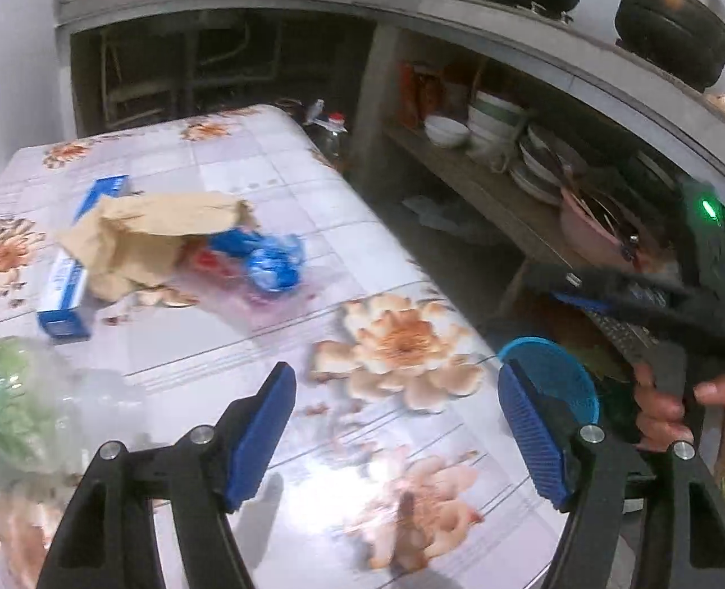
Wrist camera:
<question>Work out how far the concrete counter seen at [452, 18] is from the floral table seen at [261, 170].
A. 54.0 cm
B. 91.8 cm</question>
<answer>A</answer>
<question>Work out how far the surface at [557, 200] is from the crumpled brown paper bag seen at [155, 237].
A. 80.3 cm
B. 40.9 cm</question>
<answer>A</answer>
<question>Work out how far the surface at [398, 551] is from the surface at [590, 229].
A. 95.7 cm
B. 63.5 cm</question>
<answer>B</answer>
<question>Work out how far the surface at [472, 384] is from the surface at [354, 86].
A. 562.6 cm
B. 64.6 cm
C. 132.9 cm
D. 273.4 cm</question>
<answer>C</answer>
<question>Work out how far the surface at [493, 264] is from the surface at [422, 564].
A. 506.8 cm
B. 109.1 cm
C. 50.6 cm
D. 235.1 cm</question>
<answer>B</answer>
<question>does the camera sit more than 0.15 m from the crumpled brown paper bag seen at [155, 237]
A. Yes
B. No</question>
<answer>A</answer>
